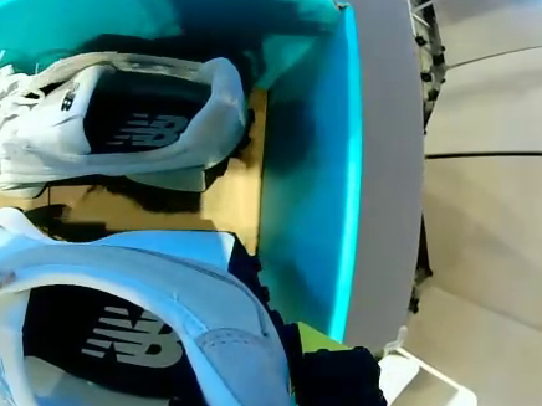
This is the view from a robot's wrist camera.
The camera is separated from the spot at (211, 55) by 18.3cm.
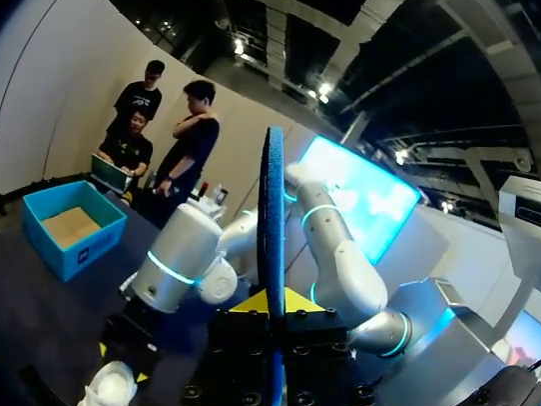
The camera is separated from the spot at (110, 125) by 161.8cm.
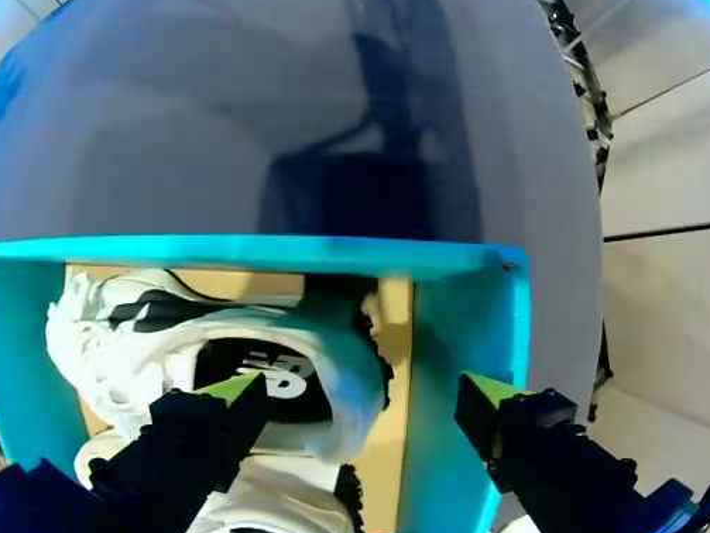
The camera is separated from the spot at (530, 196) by 24.9cm.
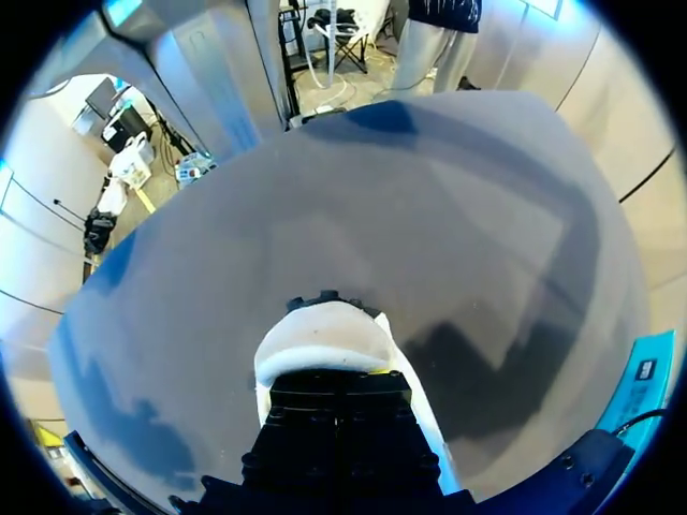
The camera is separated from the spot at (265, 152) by 24.1cm.
